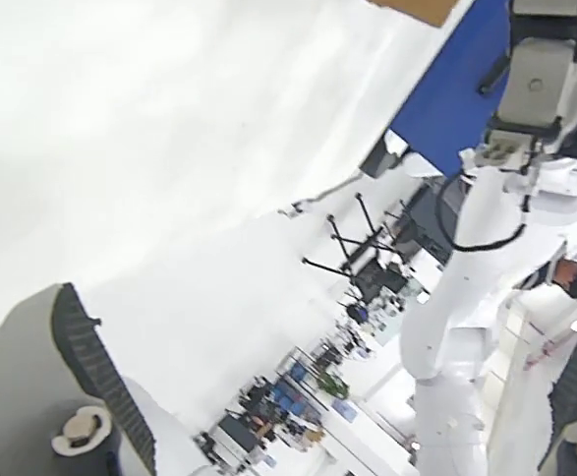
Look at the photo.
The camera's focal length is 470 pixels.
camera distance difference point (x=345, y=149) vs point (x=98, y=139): 15.6 inches
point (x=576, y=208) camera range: 17.4 inches
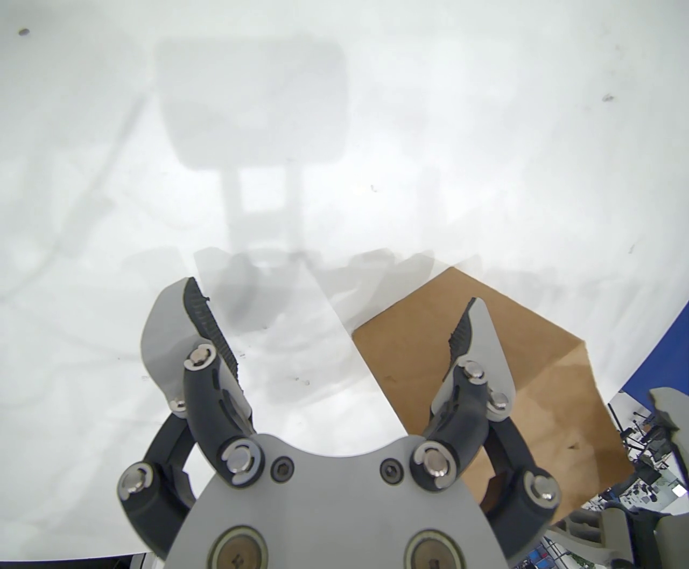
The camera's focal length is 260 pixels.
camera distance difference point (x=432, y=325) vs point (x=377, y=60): 1.7 inches
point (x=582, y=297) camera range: 9.1 inches
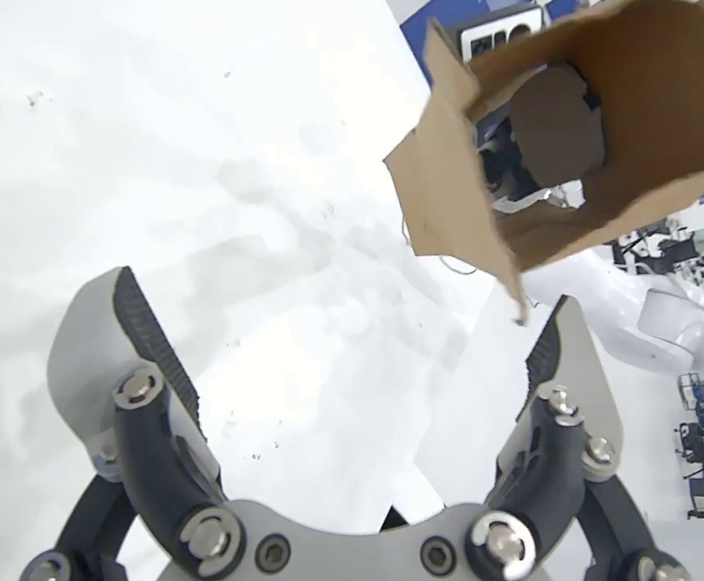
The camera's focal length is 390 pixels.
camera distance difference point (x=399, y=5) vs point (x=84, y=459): 83.2 inches
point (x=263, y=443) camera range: 12.6 inches
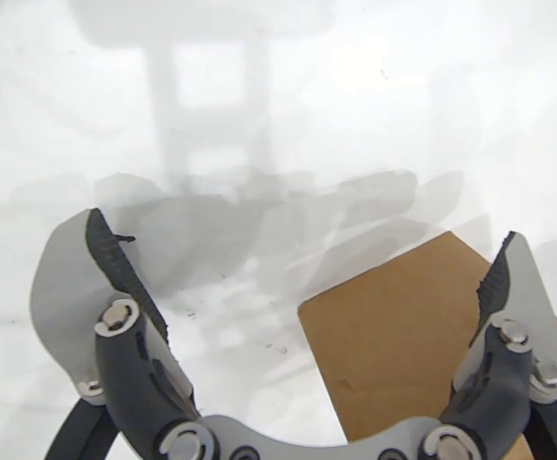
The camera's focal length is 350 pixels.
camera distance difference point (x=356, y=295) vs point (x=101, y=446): 2.7 inches
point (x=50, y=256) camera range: 3.8 inches
